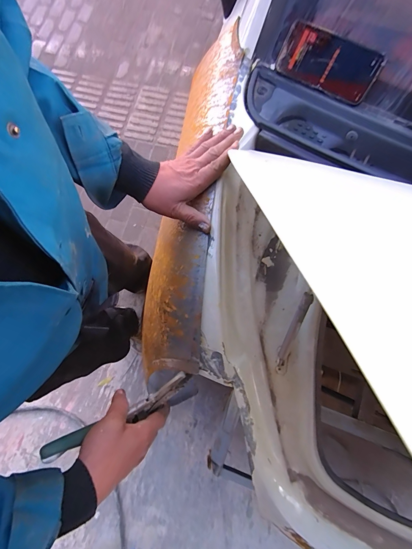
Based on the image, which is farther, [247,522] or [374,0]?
[247,522]

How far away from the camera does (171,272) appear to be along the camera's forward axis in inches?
19.43

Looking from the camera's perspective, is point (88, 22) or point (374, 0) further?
point (88, 22)

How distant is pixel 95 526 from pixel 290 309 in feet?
3.546

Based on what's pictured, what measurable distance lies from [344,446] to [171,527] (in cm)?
70.8

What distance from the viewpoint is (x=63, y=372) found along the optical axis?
1.973 ft

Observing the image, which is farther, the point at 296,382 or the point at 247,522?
the point at 247,522

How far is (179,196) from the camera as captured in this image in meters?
0.457

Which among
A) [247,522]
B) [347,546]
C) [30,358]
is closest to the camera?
[30,358]

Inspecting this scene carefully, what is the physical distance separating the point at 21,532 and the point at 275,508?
0.359 m

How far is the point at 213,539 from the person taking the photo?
1037 mm

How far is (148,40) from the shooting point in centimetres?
190.2

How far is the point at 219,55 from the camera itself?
574 millimetres

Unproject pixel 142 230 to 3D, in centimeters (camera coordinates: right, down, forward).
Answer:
(-32.7, -22.7, 151.5)

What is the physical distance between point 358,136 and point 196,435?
1.155m

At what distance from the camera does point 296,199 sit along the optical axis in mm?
492

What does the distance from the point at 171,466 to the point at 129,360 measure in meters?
0.449

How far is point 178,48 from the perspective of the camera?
1.827 meters

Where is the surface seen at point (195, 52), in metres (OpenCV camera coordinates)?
(-0.067, -1.371, 1.821)

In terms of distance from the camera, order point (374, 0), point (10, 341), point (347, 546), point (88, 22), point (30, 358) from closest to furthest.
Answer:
point (10, 341)
point (30, 358)
point (347, 546)
point (374, 0)
point (88, 22)

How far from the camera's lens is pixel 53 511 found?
310mm

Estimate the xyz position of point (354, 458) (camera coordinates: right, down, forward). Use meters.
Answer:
(0.558, 0.692, 1.112)

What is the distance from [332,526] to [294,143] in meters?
0.630
